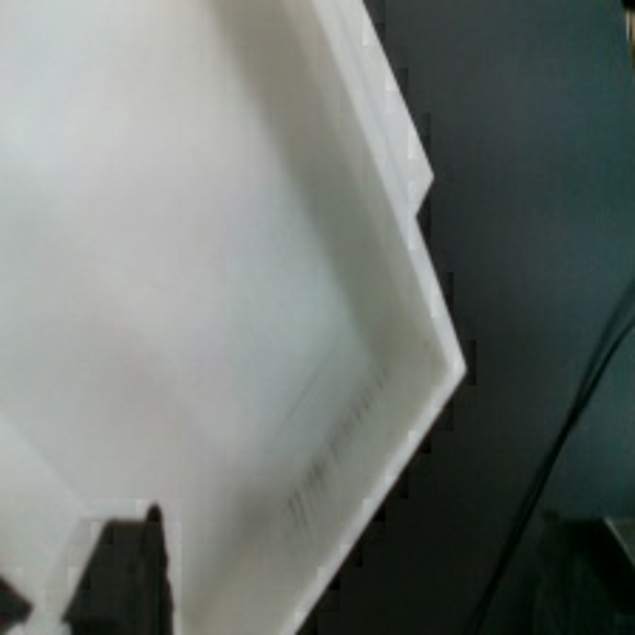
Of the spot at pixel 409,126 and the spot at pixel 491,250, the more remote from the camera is the spot at pixel 491,250.
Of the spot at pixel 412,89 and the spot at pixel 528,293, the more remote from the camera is the spot at pixel 528,293.
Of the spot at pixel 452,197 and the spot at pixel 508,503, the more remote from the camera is the spot at pixel 508,503.
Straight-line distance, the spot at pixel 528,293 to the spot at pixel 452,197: 8.5 cm.
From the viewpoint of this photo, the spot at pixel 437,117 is 25.5 cm away.
